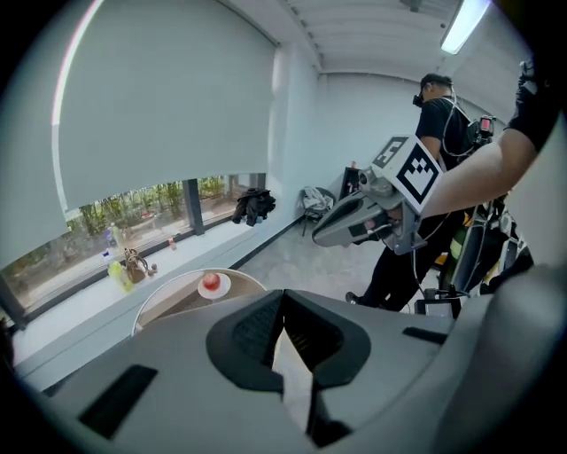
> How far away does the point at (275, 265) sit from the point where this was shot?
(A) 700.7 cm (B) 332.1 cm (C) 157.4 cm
(C) 157.4 cm
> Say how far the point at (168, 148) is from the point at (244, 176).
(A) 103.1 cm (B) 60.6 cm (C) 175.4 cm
(A) 103.1 cm
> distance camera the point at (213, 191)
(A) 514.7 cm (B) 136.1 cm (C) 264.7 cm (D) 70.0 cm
(B) 136.1 cm
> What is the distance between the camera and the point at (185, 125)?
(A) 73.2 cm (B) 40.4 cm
(A) 73.2 cm
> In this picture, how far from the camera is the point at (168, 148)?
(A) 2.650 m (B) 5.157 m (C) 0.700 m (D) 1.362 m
(C) 0.700 m
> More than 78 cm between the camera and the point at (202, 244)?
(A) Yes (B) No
(A) Yes
